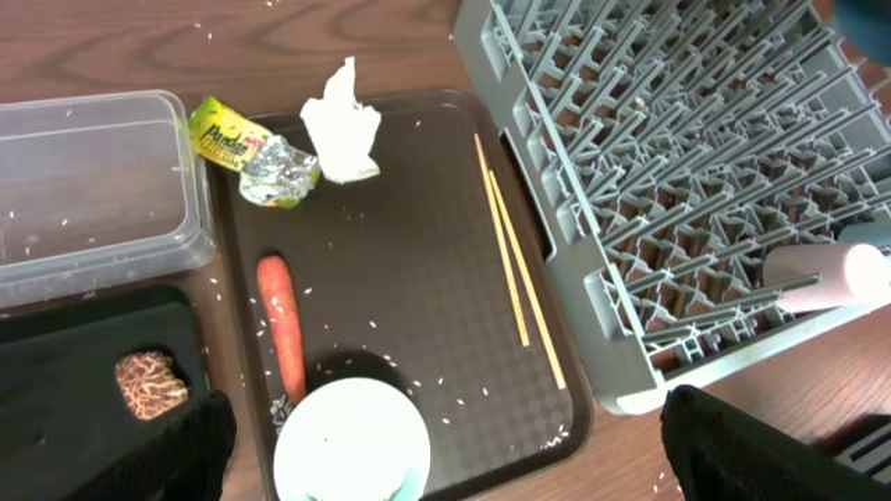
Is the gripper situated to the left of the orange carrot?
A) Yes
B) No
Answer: B
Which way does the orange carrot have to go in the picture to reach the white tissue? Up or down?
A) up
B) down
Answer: A
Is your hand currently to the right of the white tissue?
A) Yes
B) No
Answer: A
